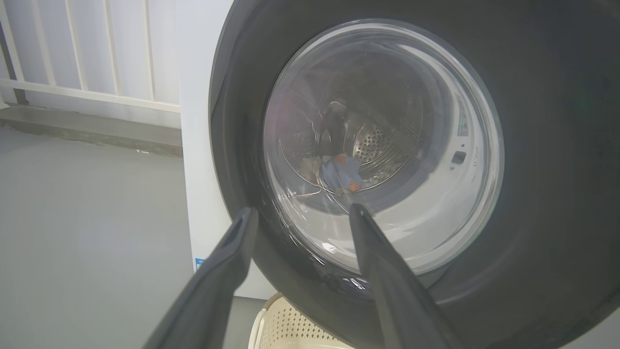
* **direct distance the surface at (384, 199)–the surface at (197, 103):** 37.2 centimetres
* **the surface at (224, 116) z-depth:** 34.4 centimetres
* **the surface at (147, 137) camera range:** 113.4 centimetres
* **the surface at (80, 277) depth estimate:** 56.3 centimetres
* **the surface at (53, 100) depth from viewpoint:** 116.9 centimetres
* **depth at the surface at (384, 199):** 46.3 centimetres
